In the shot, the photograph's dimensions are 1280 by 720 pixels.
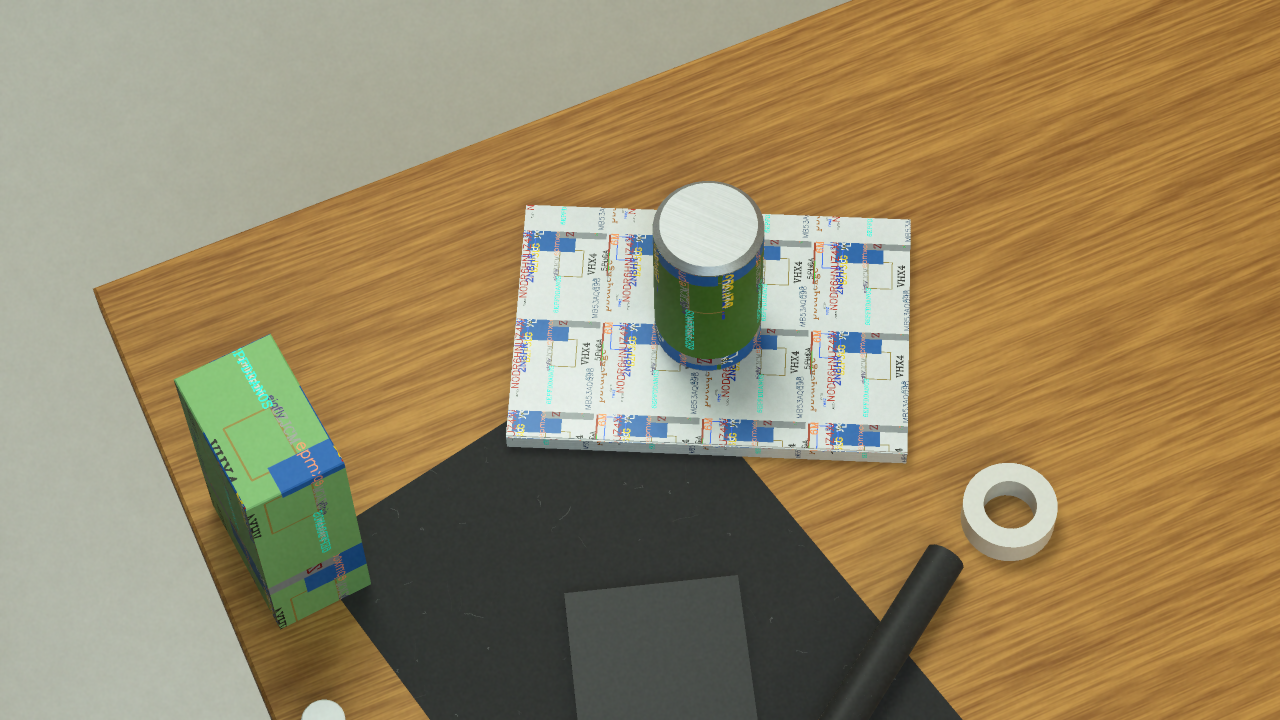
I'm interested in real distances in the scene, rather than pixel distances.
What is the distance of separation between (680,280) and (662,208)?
0.145ft

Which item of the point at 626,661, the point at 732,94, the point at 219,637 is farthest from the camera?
the point at 219,637

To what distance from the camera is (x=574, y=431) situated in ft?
6.039

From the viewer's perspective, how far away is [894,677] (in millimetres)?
1756

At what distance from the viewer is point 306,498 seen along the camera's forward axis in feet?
5.506

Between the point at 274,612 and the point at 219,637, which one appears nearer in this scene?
the point at 274,612

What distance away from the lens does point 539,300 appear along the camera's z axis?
1886mm

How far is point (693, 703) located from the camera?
1759 mm

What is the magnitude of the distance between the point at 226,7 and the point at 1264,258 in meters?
1.332

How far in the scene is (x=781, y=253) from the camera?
1900 millimetres

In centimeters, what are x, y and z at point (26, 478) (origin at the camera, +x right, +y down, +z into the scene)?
(-54.8, 10.6, 268.8)

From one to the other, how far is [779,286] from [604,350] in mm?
118

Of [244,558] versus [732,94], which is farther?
[732,94]

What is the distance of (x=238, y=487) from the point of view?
1661mm

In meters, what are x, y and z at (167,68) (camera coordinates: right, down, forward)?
(-0.456, -0.281, 2.903)

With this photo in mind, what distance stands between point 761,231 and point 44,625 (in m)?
1.078

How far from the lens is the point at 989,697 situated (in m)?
1.765
